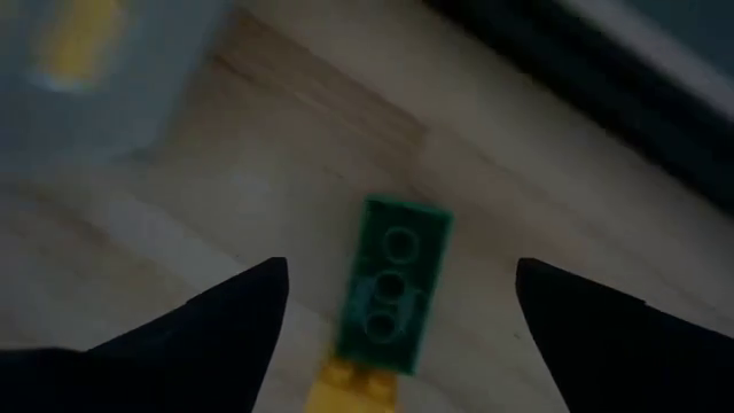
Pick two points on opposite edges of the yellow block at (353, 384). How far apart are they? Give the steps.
True span: about 3.2 cm
Edge pixels: (313, 384), (397, 384)
Span in the image = 397 - 313 = 84 px
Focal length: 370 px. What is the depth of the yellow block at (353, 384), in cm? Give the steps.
Distance = focal length * true span / span in the image = 370 * 3.2 / 84 = 14.1 cm
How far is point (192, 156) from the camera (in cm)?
16.3
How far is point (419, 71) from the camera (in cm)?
15.4
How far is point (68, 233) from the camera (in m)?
0.170
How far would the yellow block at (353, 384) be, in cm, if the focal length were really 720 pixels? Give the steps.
Distance = focal length * true span / span in the image = 720 * 3.2 / 84 = 27.4 cm
